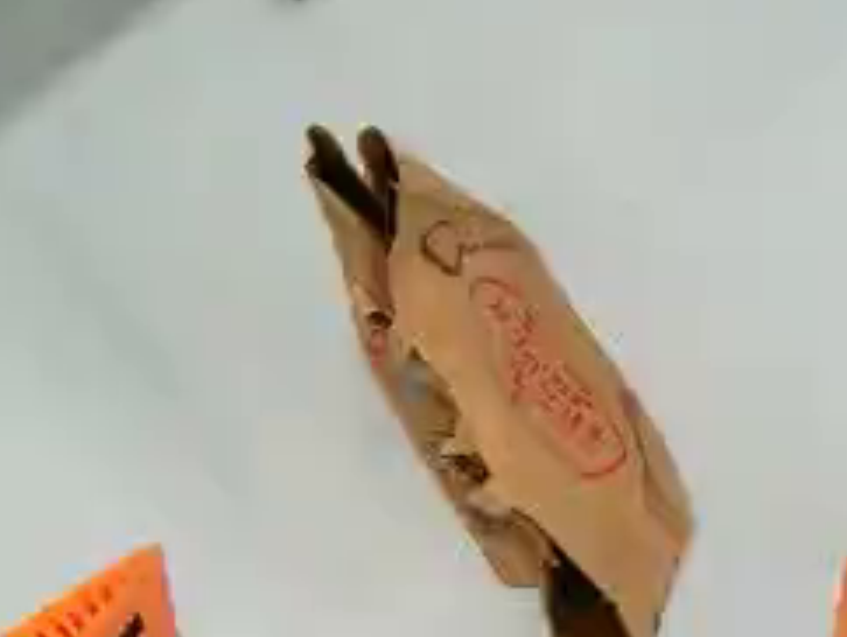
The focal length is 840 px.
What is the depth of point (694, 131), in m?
0.846
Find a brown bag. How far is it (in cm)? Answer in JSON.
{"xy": [519, 411], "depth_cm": 52.3}
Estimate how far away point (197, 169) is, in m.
0.852
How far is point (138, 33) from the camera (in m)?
0.882
